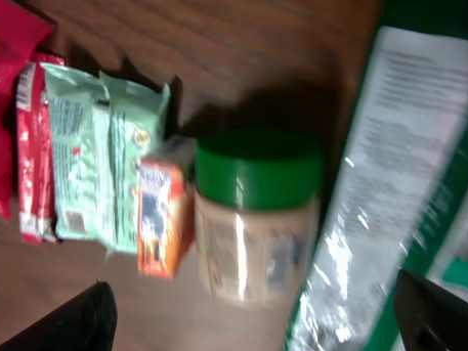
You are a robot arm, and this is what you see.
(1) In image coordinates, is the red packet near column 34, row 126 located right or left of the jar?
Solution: Left
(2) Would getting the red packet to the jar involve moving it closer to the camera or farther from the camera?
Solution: Closer
